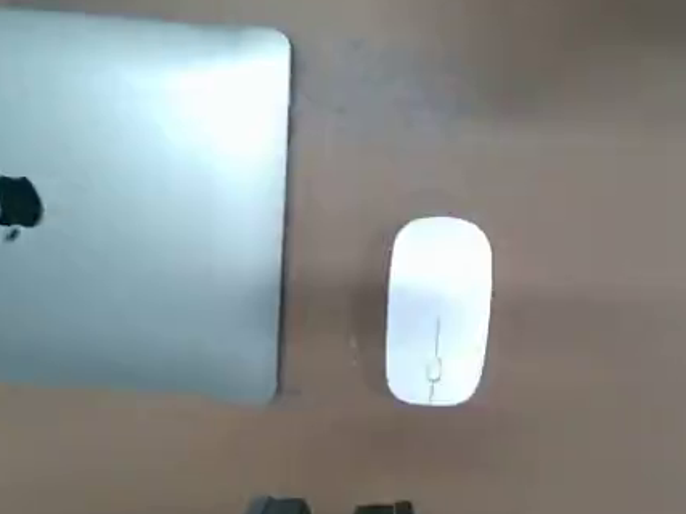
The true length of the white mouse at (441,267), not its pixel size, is 11.1 cm.
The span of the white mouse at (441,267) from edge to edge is 5.8 cm.
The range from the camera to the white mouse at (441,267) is 35.4 cm.
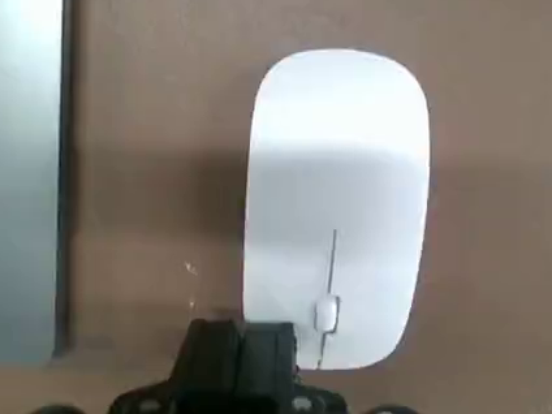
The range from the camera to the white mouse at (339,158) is 16.2 cm.
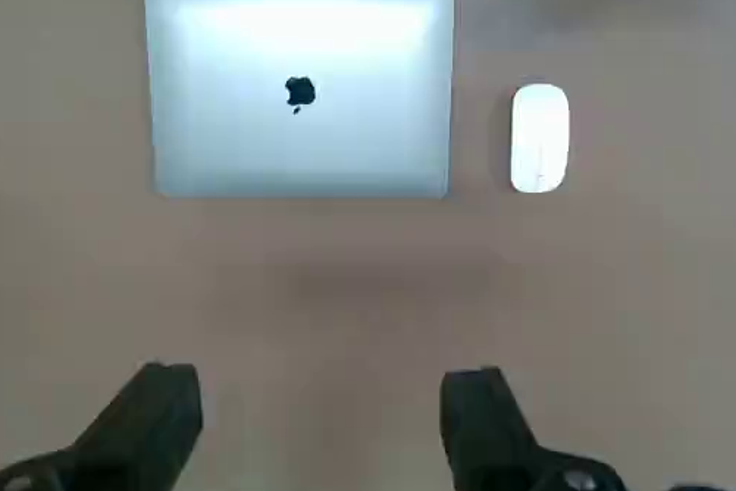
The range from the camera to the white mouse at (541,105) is 57.7 cm.
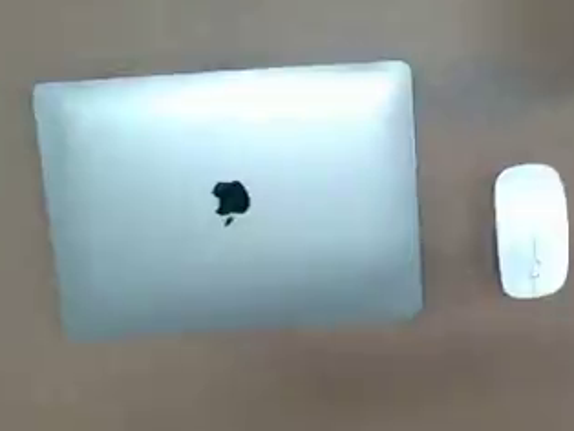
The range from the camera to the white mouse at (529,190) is 58.1 cm.
